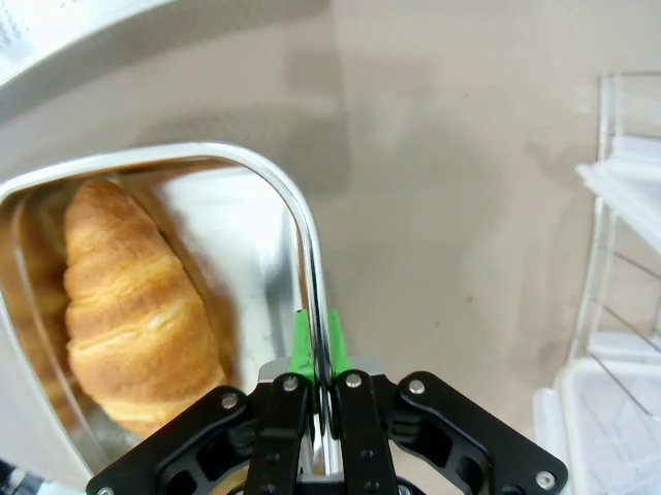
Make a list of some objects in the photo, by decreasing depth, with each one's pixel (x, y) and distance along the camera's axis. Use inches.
white wire rack: [608, 388]; 9.7 in
white plastic container: [630, 186]; 7.5 in

